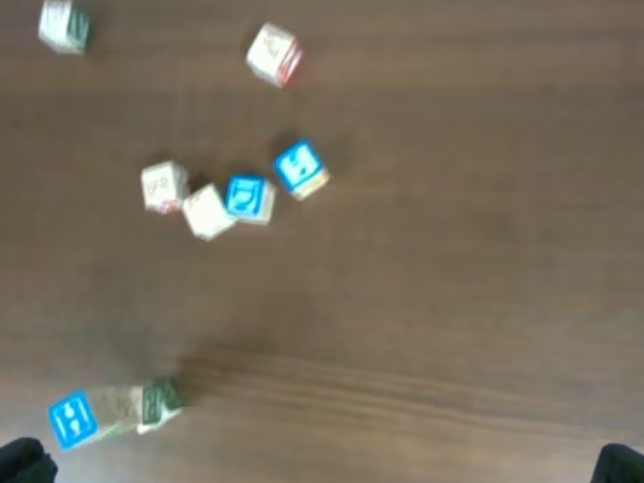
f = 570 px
**Question:** whether point (132, 6) is farther from the viewer than point (419, 341)
(A) No
(B) Yes
**Answer:** (B)

**Question:** So how far away from us is point (72, 122) in this picture?
(A) 114cm
(B) 54cm
(C) 79cm
(D) 37cm
**Answer:** (B)

**Question:** Say which is nearer to the lens: point (158, 150) or point (624, 402).
(A) point (158, 150)
(B) point (624, 402)
**Answer:** (B)

**Question:** Can you tell how far point (358, 330) is from the camera?
(A) 68cm
(B) 45cm
**Answer:** (B)

**Question:** From where this photo was taken, how far away is point (535, 325)?
(A) 16cm
(B) 26cm
(C) 70cm
(D) 43cm
**Answer:** (D)

